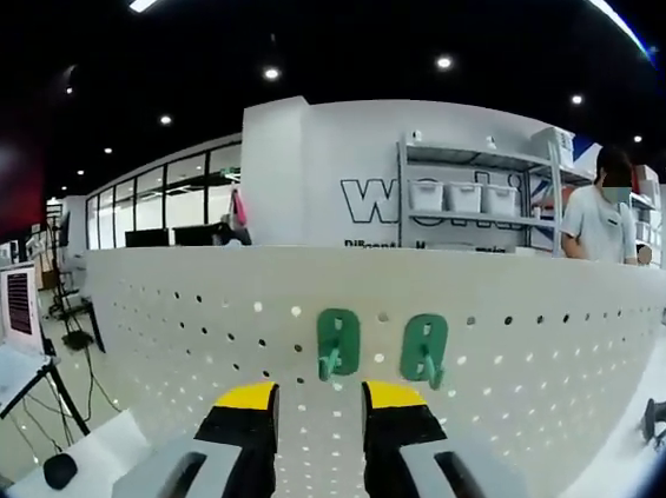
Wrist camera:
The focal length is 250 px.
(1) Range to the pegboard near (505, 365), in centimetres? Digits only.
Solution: 11.7
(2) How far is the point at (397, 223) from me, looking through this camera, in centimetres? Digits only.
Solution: 247.3
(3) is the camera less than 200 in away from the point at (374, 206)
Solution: yes
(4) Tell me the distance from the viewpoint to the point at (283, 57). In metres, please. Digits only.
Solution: 1.992
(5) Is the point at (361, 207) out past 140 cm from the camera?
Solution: yes
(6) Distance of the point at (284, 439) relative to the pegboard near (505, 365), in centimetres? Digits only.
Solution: 17.9
